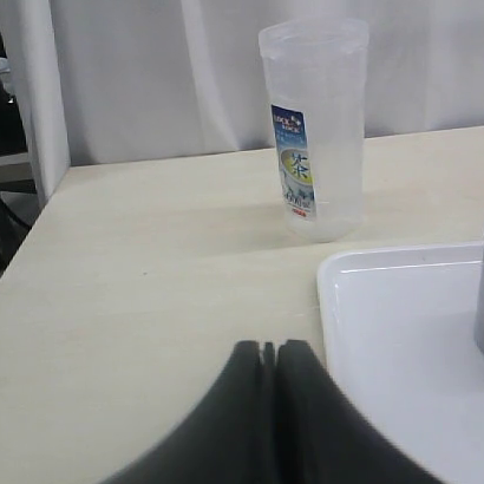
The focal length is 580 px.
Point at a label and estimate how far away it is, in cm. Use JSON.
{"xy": [296, 177], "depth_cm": 47.3}
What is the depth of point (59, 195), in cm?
63.5
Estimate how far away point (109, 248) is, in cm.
53.0
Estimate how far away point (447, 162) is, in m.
0.607
